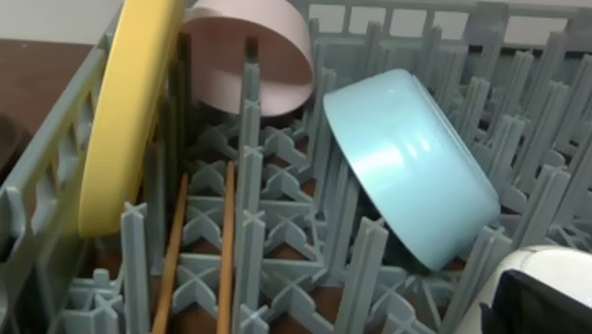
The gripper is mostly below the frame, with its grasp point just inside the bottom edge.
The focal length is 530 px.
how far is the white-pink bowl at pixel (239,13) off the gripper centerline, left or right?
Right by 1.3 cm.
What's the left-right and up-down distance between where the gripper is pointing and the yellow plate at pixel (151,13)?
Left by 3.0 cm; up by 1.9 cm.
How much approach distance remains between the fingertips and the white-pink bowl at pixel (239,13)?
~29.3 cm.
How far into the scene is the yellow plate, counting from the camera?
~23.5 cm.
